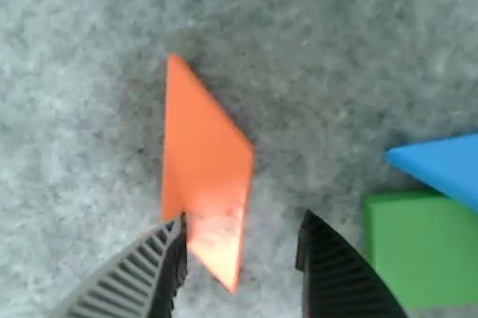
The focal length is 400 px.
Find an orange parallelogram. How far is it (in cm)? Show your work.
Location: (205, 165)
Edge pixels: (162, 171), (252, 175)
Apparent size = √((252 − 162)² + (175 − 171)²) = 90 px
True size ≈ 2.6 cm
Distance = focal length × true size / apparent size = 400 × 2.6 / 90 = 11.6 cm
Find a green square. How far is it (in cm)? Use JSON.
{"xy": [430, 249], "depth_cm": 11.5}
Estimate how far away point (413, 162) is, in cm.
10.9
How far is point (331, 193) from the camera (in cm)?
12.1
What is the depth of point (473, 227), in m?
0.114
